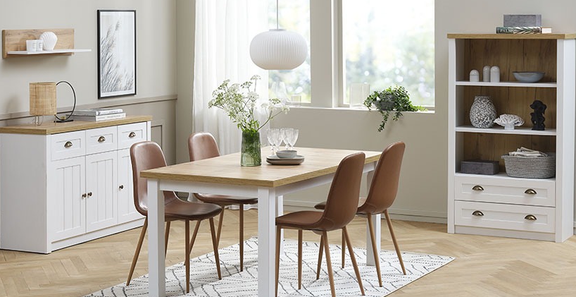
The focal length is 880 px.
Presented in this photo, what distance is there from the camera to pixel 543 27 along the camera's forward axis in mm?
6492

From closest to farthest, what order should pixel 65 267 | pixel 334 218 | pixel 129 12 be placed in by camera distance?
pixel 334 218, pixel 65 267, pixel 129 12

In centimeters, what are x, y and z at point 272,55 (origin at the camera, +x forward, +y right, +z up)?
(543, -10, 57)

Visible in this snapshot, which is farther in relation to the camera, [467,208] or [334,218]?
[467,208]

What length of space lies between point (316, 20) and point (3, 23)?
2.62 metres

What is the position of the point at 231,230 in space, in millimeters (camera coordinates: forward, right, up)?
(6873, -443, -638)

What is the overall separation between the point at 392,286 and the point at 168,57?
12.1 ft

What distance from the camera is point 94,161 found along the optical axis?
638 centimetres

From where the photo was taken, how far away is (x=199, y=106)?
7916mm

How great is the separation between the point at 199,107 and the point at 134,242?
6.08 feet

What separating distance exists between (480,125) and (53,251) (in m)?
3.23

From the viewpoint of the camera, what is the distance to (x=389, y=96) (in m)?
7.16

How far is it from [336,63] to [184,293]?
10.3 feet

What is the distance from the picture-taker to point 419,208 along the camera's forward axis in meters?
7.23

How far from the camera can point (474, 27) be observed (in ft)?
22.4

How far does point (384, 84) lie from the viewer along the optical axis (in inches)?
292

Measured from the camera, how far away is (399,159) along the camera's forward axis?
5.25 metres

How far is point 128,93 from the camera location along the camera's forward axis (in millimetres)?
7438

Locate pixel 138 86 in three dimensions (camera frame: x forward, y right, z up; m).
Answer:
(7.58, -1.29, 0.53)

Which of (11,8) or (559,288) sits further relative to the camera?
(11,8)

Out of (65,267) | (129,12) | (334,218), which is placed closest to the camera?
(334,218)

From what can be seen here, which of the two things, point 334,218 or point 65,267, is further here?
point 65,267

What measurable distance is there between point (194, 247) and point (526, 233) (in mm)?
2412
